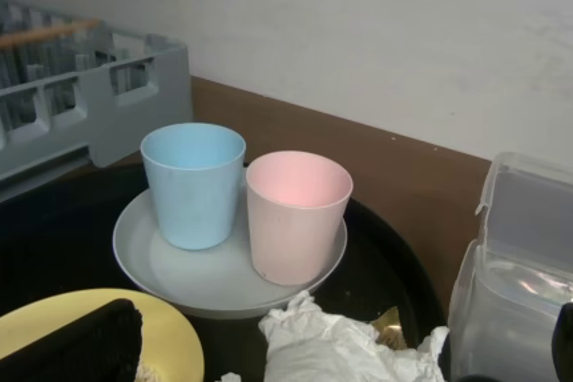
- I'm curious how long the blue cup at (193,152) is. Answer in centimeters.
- I'd put the blue cup at (193,152) at 10.2 centimeters.
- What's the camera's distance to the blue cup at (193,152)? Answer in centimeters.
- Somewhere near 35.5 centimeters.
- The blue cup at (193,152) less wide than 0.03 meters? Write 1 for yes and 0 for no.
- 0
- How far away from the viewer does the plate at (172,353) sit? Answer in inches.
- 9.3 inches, roughly.
